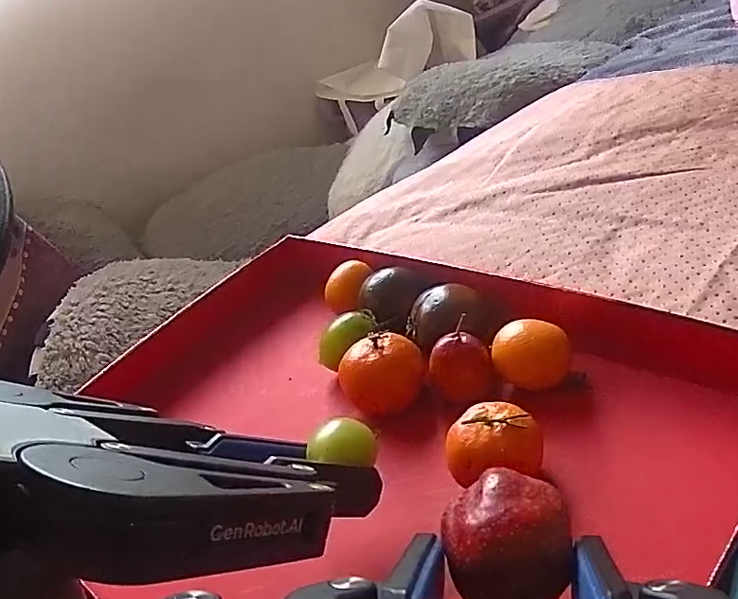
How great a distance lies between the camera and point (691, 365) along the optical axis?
0.942 ft

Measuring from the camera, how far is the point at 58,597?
0.566 feet

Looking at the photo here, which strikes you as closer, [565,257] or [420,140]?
[565,257]

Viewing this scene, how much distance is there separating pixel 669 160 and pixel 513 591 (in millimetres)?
410

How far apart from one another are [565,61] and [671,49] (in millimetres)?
295

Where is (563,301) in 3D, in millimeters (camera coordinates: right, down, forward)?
(92, 0, 330)

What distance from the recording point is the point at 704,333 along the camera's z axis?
27.7 cm

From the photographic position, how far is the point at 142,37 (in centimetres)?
122.8

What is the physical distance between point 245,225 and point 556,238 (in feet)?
2.585

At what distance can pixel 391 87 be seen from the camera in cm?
132.1

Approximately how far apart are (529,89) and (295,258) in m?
0.597

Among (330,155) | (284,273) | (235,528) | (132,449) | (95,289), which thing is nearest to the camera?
(235,528)

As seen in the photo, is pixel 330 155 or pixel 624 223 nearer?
pixel 624 223

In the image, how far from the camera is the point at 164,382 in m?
0.415

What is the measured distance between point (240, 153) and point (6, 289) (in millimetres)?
611

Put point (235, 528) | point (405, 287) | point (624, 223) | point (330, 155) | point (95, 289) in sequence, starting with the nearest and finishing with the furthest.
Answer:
point (235, 528) → point (405, 287) → point (624, 223) → point (95, 289) → point (330, 155)

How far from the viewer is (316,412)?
0.356 metres

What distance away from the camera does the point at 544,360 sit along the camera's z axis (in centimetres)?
30.4

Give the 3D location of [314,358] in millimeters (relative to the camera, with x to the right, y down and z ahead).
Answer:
(-31, 32, 395)

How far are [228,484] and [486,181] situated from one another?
0.378m

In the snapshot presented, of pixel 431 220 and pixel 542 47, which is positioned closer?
pixel 431 220

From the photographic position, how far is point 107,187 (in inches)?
48.81

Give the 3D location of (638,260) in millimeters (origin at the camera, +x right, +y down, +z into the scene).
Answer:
(150, -24, 379)
